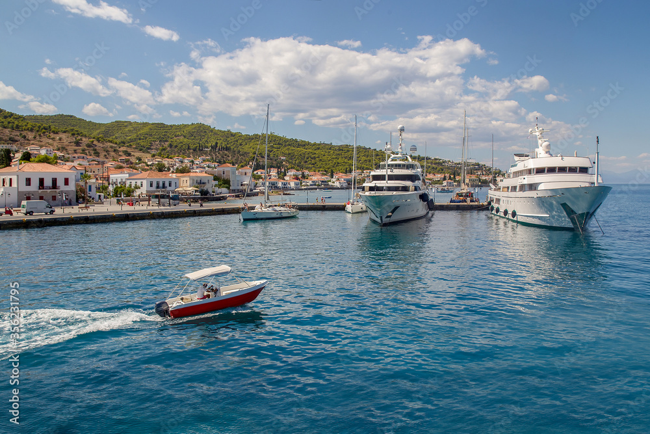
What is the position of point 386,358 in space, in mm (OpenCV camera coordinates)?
(1994, 4600, 12305)

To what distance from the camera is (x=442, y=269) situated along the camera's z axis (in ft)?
83.0

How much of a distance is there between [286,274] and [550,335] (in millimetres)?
14491

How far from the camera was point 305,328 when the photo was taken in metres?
15.0

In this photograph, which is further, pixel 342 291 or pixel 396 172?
pixel 396 172

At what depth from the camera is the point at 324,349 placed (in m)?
13.0

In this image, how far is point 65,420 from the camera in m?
9.14

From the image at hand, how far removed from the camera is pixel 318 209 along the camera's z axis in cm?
7412

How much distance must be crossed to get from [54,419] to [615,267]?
3116 centimetres

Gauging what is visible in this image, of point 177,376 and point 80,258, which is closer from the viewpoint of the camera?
point 177,376

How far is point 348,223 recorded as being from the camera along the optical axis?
5288 centimetres

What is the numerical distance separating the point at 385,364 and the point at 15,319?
14.4 metres

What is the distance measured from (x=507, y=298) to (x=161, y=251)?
25.3m

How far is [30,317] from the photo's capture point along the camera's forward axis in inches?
597

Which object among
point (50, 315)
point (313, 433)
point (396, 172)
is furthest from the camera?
point (396, 172)

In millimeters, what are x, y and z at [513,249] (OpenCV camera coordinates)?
(16089, 2779, 32406)

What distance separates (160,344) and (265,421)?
6.06 metres

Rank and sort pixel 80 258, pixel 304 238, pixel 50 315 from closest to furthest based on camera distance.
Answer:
pixel 50 315 → pixel 80 258 → pixel 304 238

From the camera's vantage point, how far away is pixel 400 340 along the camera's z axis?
13.8 m

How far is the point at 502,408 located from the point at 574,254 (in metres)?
25.6

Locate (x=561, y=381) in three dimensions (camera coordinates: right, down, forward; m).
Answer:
(6.88, 4.78, 11.01)

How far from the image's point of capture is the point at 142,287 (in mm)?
20000

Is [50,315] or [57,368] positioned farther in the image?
[50,315]
